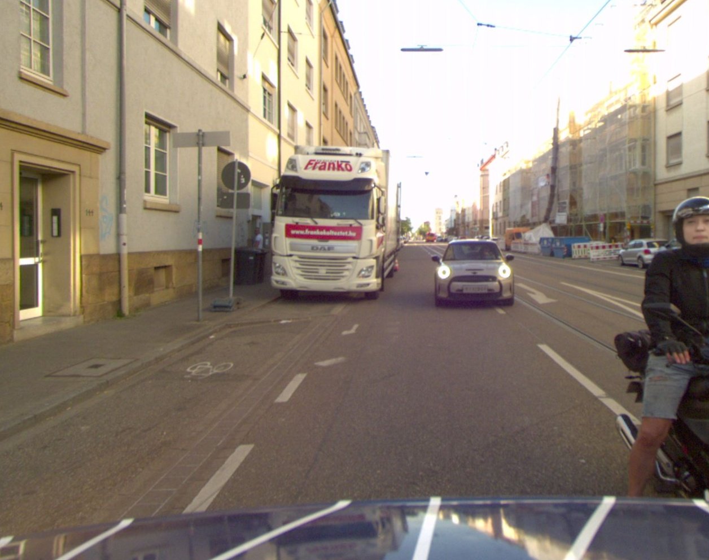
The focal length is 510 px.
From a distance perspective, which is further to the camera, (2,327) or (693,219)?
(693,219)

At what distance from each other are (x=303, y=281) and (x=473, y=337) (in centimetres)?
476

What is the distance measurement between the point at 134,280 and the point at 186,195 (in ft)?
9.64

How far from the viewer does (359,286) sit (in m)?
11.7

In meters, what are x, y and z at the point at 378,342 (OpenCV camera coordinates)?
(0.47, 0.97, 8.17)

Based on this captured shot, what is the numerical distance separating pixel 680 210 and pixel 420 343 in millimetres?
24836

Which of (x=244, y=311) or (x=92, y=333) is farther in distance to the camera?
(x=244, y=311)

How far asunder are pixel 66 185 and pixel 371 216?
568 centimetres

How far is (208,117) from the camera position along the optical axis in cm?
1363

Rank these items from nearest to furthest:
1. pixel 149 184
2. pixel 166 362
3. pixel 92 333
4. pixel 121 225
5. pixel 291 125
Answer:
pixel 166 362 < pixel 92 333 < pixel 121 225 < pixel 149 184 < pixel 291 125

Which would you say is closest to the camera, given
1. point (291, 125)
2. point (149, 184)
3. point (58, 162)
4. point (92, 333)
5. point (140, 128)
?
point (58, 162)

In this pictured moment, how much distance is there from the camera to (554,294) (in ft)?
43.9

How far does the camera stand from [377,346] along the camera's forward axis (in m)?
7.90

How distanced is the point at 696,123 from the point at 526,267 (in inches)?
460

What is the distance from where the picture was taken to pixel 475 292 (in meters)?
10.2

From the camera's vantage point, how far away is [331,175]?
11.7 metres

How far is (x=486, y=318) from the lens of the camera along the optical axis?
32.5 feet

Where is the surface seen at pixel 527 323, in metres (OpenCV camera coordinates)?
(3.25, 0.81, 9.10)

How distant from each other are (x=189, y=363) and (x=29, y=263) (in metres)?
3.33

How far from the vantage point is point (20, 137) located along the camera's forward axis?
747cm

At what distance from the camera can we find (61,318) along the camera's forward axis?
8.74m

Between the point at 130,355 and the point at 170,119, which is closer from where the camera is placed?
the point at 130,355

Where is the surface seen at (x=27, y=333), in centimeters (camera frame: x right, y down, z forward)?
(-453, 72, 832)
